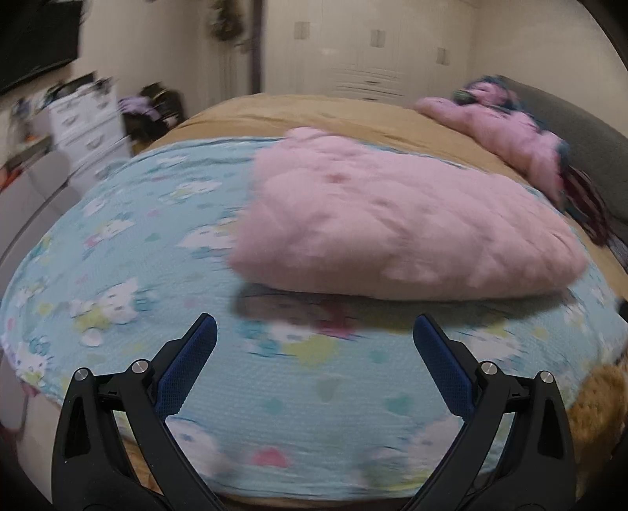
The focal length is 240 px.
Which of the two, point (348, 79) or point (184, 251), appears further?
point (348, 79)

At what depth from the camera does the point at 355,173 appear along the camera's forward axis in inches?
10.66

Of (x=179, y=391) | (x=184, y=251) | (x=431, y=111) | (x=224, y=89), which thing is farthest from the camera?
(x=224, y=89)

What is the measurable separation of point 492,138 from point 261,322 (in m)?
1.357

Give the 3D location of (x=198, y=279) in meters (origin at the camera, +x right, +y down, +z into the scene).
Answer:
(-0.129, 0.032, 0.247)

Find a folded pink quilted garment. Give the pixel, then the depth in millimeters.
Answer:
(401,219), 209 millimeters

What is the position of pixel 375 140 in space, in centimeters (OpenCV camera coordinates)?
(19.1, -34.1, 67.8)

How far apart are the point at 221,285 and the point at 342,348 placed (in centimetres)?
14.0

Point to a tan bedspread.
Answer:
[314,113]

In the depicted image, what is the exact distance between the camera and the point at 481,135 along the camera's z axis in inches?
39.48

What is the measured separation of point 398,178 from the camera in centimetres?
26.2

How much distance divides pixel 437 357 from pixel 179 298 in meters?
0.239

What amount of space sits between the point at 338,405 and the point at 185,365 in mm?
142

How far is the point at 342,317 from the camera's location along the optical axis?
231 millimetres

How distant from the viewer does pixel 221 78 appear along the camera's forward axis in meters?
2.339

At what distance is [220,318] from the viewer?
0.214 metres

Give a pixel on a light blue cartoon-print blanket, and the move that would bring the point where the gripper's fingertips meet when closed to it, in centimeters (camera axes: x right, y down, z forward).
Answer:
[156,243], offset (-21.7, -4.5, 15.4)

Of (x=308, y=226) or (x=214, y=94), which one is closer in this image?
(x=308, y=226)

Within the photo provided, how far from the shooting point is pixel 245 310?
0.741 feet

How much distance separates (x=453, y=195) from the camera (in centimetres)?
24.5
